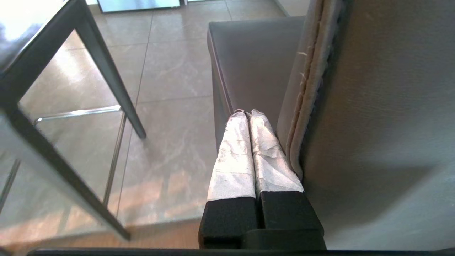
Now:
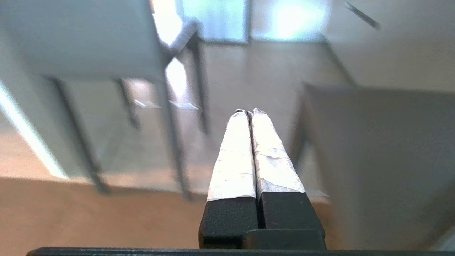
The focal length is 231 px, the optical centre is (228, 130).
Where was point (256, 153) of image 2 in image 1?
on the gripper
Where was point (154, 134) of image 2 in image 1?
[73, 153]
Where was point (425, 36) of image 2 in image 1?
out of view
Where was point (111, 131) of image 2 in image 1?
[11, 159]
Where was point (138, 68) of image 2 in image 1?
out of view
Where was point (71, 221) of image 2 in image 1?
out of view
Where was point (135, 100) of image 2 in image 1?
[44, 107]
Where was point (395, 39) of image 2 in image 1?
out of view
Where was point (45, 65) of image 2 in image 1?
out of view
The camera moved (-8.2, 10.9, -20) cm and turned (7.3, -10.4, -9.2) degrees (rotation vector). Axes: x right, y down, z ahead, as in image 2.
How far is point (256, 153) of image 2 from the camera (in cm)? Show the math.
In image 1: it moves with the camera, so can't triangulate
Depth by eye ≈ 10.5 cm
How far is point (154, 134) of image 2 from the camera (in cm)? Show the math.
In image 1: (73, 153)
Lens distortion: small
Without the rotation = (73, 153) rotated by (-7.3, 10.4, 9.2) degrees = (122, 159)
Shift in x = 122 - 154 = -32 px
Pixels from centre = 122 - 228 = -106 px
Depth = (focal length * move right - pixels from centre * move ahead) / shift = (231 * (-8.2) - (-106) * (-20)) / (-32) = (-1894.2 - 2120) / (-32) = -4014.2 / (-32) = 125.4 cm
